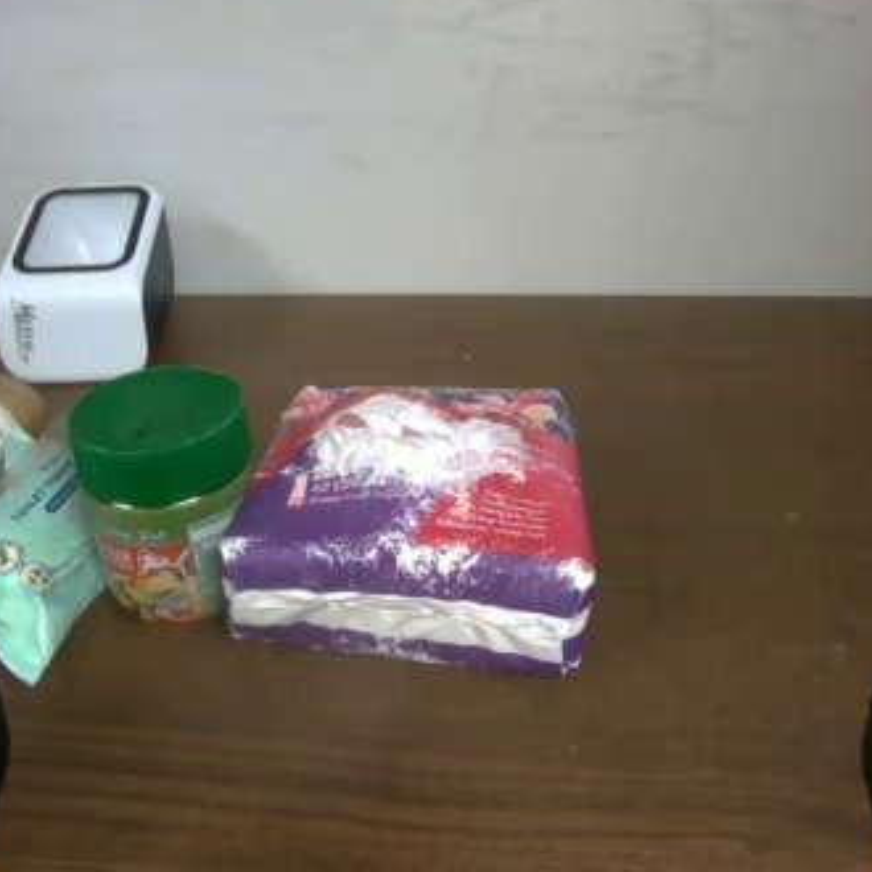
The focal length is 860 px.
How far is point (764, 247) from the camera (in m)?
0.61
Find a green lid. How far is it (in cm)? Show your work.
Location: (159, 432)
Edges: (74, 456), (244, 417)
Apparent size = √((244 - 74)² + (456 - 417)²) = 174 px
Real size ≈ 6.1 cm
Distance = focal length · real size / apparent size = 860 · 6.1 / 174 = 30.1 cm
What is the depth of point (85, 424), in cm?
31.5
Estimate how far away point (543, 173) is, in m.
0.59
